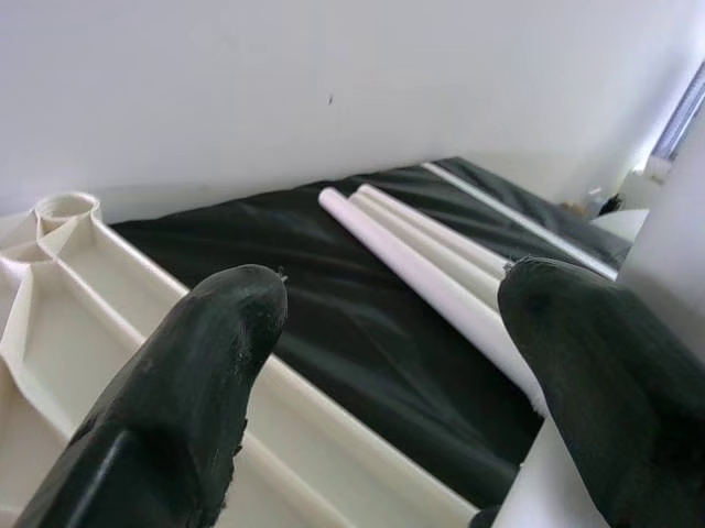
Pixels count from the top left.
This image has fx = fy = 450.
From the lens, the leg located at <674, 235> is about 76 millimetres away.
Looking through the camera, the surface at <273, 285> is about 93 millimetres away.
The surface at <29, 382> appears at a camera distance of 323 millimetres.
